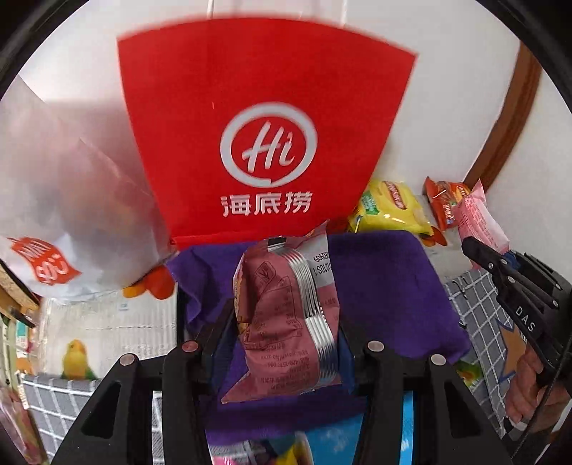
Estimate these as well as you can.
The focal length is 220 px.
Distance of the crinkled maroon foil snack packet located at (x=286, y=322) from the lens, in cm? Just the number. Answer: 8.7
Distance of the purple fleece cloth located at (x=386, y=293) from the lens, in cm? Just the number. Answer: 26.4
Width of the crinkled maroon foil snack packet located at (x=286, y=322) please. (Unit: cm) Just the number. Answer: 4.5
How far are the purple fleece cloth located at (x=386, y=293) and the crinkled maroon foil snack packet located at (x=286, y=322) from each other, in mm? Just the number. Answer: 225
